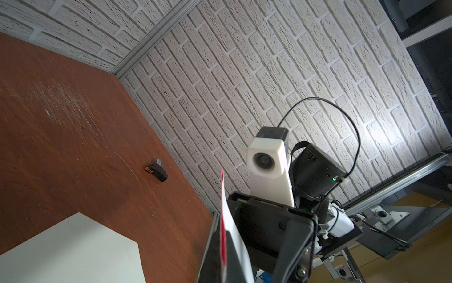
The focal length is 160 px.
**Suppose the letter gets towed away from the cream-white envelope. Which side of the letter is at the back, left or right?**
left

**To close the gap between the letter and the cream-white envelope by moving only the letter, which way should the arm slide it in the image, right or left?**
left

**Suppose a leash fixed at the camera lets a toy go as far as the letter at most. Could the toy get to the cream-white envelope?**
no

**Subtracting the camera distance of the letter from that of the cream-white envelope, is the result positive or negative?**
positive

